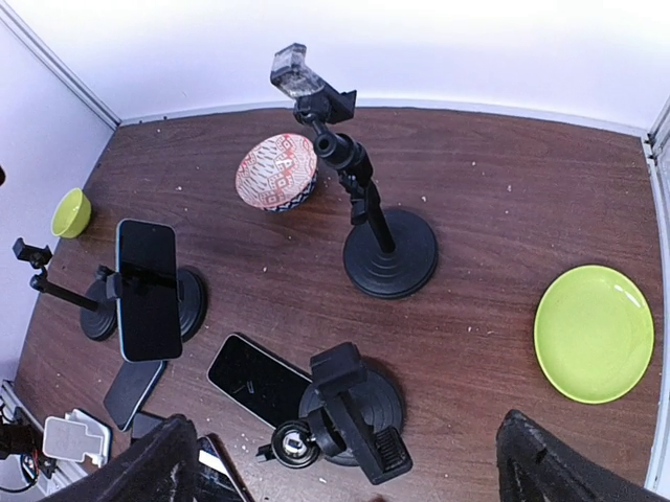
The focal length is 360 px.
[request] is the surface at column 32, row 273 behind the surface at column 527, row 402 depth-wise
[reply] Yes.
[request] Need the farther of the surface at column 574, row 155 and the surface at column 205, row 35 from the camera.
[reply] surface at column 205, row 35
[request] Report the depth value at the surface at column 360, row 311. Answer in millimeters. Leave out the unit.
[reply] 406
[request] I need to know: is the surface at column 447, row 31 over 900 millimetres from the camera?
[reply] No.
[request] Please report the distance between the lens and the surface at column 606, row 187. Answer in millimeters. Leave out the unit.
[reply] 375
